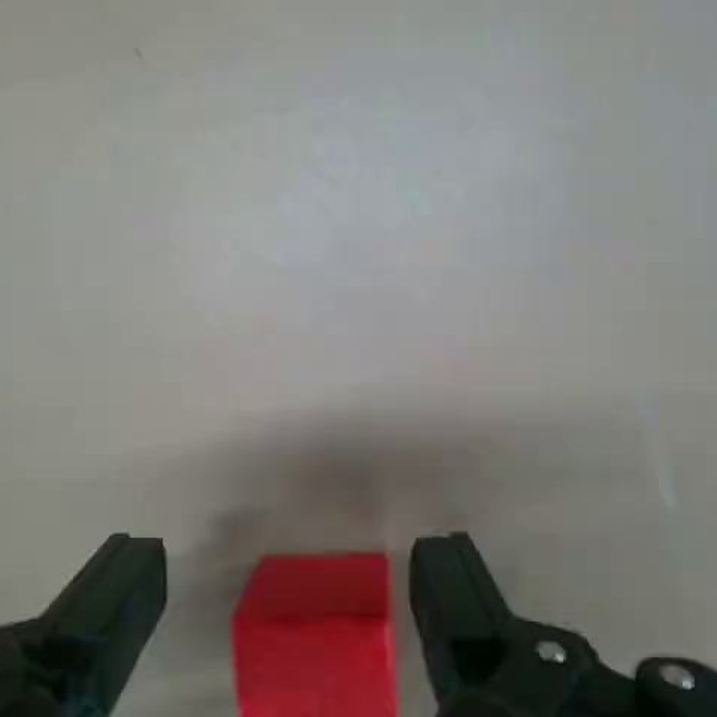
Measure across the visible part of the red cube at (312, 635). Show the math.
Actual size ≈ 4.9 cm
Edge pixels: (230, 638), (393, 634)
Size in pixels = √((393 − 230)² + (638 − 634)²) = 163 px
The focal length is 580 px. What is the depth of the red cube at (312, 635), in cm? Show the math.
Distance = focal length × actual size ÷ size in pixels = 580 × 4.9 ÷ 163 = 17.4 cm
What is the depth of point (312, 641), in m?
0.172
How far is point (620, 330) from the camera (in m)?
0.207
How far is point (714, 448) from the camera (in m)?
0.207
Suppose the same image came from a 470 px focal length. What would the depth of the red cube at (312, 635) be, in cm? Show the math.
Distance = focal length × actual size ÷ size in pixels = 470 × 4.9 ÷ 163 = 14.1 cm
